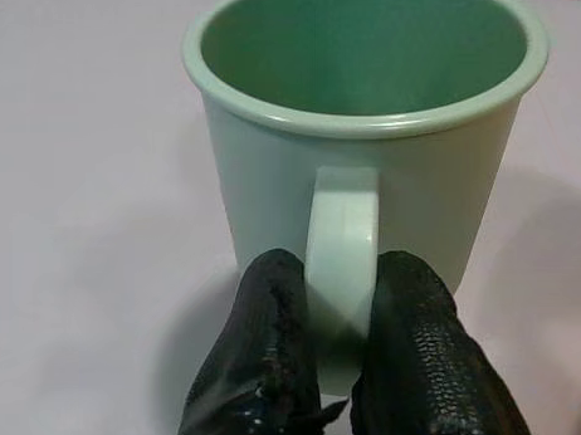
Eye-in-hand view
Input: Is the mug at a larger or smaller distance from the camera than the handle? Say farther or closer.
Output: farther
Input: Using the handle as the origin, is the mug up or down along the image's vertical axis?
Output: up
